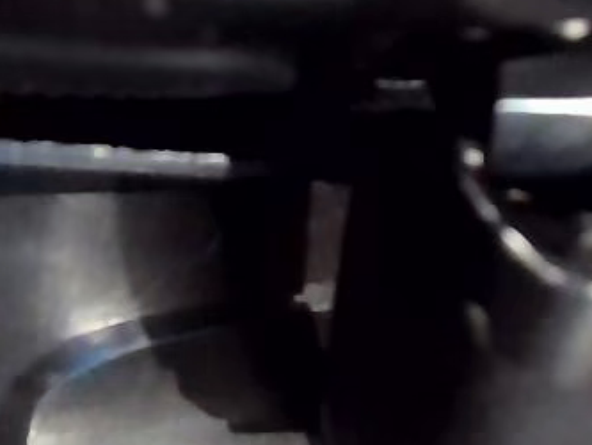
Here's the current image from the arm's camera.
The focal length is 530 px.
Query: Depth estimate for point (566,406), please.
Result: 5.0 centimetres
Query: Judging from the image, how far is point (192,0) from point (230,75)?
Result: 1.0 centimetres
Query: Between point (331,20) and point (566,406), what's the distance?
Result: 4.0 centimetres
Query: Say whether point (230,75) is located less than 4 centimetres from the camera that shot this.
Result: nope
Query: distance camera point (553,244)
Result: 4.6 centimetres
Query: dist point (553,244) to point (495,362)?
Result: 1.2 centimetres
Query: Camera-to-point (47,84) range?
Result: 5.4 centimetres
